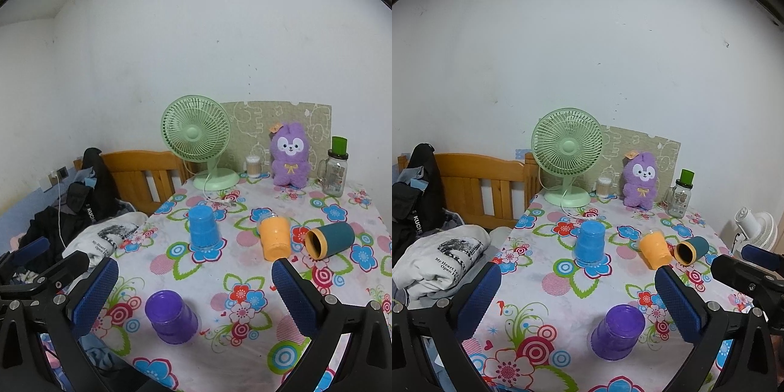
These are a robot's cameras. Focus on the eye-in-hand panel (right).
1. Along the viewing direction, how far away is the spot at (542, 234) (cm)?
Approximately 46.9 cm
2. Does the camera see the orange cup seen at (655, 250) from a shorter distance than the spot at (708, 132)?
Yes
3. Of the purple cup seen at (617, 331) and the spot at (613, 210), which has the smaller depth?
The purple cup seen at (617, 331)
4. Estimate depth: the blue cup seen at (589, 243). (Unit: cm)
Approximately 37.5 cm
